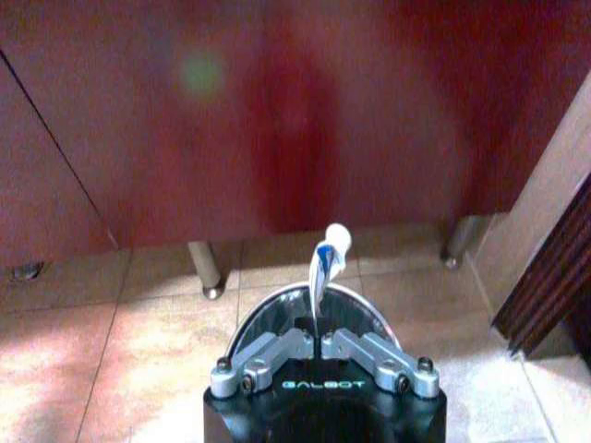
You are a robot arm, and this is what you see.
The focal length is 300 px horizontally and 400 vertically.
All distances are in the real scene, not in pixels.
The direct distance between the spot at pixel (558, 406) and the spot at pixel (516, 171) works out to 355mm.
From the camera's viewpoint, the closer of the spot at pixel (557, 369) and the spot at pixel (269, 204) is the spot at pixel (269, 204).
Along the camera's viewing axis, the spot at pixel (350, 189) is 515mm out.
The distance between the lens and the spot at pixel (135, 354) is 673mm.
Between the spot at pixel (557, 369) and the spot at pixel (135, 354), the distance is 898mm.
distance from the spot at pixel (269, 204) to the spot at pixel (487, 371) is roughly 517mm
Looking through the camera, the spot at pixel (487, 371) is about 614mm away.
The camera depth at the spot at pixel (558, 406) is 569mm.
